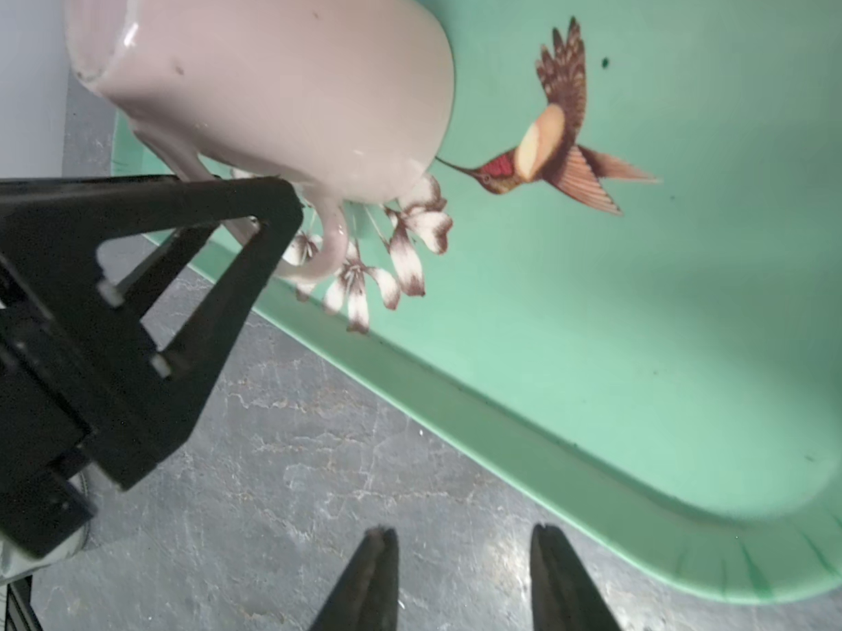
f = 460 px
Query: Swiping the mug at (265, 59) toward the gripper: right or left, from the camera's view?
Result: right
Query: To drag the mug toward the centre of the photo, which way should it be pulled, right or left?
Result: right
